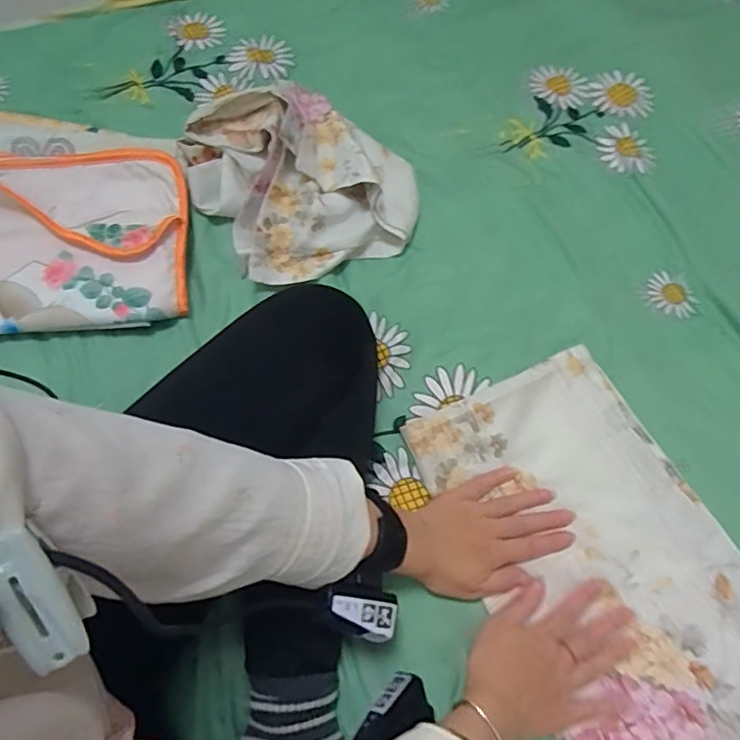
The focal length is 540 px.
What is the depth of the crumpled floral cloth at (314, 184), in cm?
65.9
